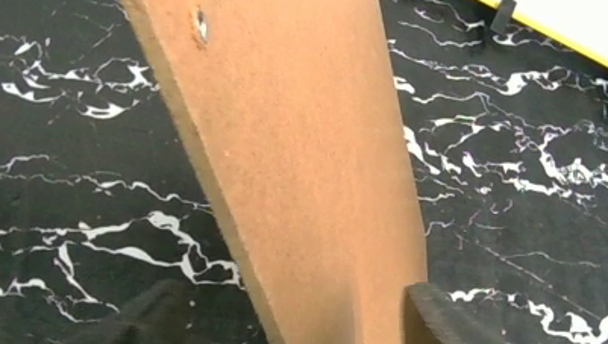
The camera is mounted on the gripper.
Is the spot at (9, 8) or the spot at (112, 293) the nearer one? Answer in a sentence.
Checking the spot at (9, 8) against the spot at (112, 293), the one with less depth is the spot at (112, 293).
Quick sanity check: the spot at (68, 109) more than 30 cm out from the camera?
Yep.
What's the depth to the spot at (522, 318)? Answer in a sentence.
Judging by eye, the spot at (522, 318) is 47.7 cm from the camera.
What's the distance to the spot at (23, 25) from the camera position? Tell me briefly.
The spot at (23, 25) is at a depth of 46.7 cm.
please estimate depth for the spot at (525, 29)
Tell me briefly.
The spot at (525, 29) is at a depth of 61.5 cm.
